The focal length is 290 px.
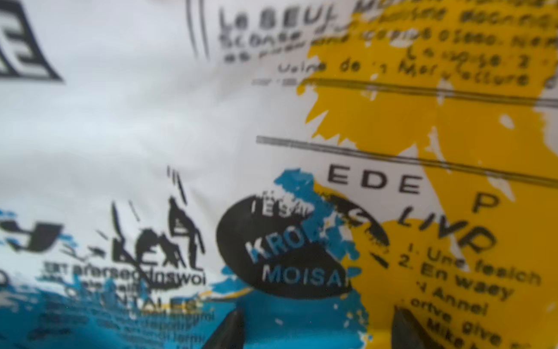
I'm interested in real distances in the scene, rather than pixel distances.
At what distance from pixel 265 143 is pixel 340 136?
0.074 feet

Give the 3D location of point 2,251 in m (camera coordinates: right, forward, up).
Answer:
(-0.089, 0.110, -0.023)

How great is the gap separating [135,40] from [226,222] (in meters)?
0.054

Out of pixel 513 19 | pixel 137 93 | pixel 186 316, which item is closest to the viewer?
pixel 513 19

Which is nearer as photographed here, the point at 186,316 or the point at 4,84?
the point at 4,84

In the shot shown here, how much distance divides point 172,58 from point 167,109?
14mm

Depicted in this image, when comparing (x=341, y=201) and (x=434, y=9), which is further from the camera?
(x=341, y=201)

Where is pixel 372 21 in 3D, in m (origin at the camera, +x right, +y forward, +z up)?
(0.025, 0.071, 0.037)

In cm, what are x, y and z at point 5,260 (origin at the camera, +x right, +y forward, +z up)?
(-8.9, 11.1, -2.6)

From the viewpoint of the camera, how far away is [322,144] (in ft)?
0.284

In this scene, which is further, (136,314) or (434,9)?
(136,314)

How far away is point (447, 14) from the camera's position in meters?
0.066

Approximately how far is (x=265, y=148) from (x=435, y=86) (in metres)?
0.051

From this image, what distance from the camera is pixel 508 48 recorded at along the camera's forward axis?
0.065 meters

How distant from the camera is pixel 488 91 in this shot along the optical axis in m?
0.070

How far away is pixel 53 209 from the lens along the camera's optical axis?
10.2 cm

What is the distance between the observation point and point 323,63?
3.07 inches

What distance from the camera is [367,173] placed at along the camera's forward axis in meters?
0.087

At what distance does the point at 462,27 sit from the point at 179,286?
0.114m

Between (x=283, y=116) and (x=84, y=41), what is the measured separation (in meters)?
0.052

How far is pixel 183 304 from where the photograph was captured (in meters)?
0.108

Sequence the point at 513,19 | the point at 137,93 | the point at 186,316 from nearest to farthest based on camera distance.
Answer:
1. the point at 513,19
2. the point at 137,93
3. the point at 186,316

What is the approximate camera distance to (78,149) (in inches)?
3.67
